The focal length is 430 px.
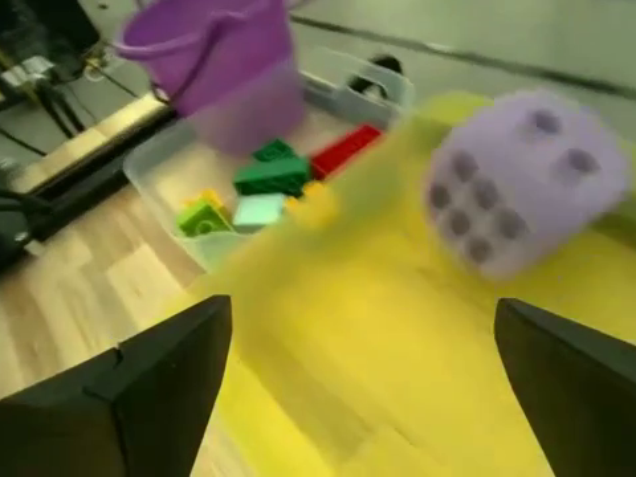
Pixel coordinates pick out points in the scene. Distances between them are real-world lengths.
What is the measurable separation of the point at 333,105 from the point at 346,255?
184mm

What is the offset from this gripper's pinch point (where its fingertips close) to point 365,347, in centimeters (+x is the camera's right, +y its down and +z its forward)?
(1.7, 4.9, 15.9)

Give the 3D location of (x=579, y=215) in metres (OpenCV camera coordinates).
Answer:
(0.122, -0.011, 0.197)

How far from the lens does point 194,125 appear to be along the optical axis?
1.181 ft

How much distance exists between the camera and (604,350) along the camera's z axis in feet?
0.245

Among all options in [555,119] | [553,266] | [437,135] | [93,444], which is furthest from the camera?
[437,135]

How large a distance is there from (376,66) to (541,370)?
1.125ft

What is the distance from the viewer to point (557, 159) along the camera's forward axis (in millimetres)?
202

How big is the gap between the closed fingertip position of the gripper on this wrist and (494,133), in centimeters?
14.8

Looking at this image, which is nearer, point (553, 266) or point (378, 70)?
point (553, 266)

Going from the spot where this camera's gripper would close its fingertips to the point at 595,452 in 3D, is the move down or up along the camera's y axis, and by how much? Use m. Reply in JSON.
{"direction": "down", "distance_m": 0.018}

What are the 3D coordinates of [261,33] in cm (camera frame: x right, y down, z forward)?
(-4.5, -16.4, 34.5)

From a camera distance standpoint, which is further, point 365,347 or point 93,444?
point 365,347

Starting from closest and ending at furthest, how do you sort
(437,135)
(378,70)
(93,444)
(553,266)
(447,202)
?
(93,444) → (447,202) → (553,266) → (437,135) → (378,70)

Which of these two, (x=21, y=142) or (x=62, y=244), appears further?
(x=21, y=142)

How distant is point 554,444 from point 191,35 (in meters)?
0.334

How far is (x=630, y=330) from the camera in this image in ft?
0.752

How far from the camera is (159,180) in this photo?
0.456 metres

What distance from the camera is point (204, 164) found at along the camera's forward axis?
45.1cm

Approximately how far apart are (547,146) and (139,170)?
0.396m

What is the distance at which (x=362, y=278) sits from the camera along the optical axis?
11.89 inches

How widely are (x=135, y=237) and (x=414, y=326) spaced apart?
0.274 m

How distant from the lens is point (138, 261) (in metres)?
0.382

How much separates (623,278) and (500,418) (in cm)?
11.3

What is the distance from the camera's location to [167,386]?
74mm

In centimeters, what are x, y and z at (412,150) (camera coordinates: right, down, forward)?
(6.9, -6.4, 31.2)

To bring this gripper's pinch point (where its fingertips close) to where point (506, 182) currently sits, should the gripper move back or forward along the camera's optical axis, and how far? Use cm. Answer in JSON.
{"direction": "forward", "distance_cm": 9.9}
